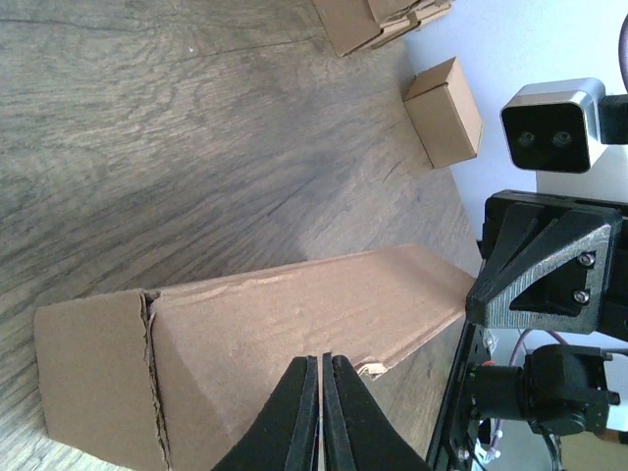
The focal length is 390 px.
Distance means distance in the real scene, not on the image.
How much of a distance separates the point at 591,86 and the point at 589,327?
123 mm

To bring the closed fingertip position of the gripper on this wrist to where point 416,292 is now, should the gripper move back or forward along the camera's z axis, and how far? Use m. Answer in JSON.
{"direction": "forward", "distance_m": 0.101}

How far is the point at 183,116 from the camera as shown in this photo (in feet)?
0.759

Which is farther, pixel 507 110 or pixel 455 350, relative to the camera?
pixel 455 350

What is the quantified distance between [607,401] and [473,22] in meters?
0.520

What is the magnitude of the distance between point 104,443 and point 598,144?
248 millimetres

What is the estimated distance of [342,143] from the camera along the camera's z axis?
1.221 ft

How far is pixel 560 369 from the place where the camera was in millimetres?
411

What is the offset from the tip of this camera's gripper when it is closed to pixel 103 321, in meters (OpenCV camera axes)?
(-0.068, -0.009, 0.024)

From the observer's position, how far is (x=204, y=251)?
226 mm

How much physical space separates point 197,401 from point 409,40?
62.6cm

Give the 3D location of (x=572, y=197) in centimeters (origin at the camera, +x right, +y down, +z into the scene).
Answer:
(14.6, -2.4, 21.9)

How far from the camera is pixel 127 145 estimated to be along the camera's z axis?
7.88 inches

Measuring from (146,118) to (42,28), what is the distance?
0.057m

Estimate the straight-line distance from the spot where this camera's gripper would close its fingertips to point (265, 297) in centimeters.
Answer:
5.1

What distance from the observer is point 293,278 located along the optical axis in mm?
160

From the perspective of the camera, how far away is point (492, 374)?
466 mm

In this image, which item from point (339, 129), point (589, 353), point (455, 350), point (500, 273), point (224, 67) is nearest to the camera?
point (500, 273)

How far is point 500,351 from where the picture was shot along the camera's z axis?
2.092 ft

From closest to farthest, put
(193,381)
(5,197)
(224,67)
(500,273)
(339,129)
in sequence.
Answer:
(193,381)
(5,197)
(500,273)
(224,67)
(339,129)

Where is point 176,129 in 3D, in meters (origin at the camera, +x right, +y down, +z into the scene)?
(-0.084, -0.065, 0.226)

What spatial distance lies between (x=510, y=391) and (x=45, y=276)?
18.53 inches

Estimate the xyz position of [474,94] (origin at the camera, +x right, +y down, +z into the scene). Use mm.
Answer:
(250, -230, 609)

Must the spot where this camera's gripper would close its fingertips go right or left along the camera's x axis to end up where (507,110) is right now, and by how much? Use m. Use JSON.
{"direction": "right", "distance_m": 0.099}

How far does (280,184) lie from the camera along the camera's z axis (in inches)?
11.42

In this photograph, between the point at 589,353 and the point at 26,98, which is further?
the point at 589,353

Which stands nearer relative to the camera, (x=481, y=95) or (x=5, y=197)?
(x=5, y=197)
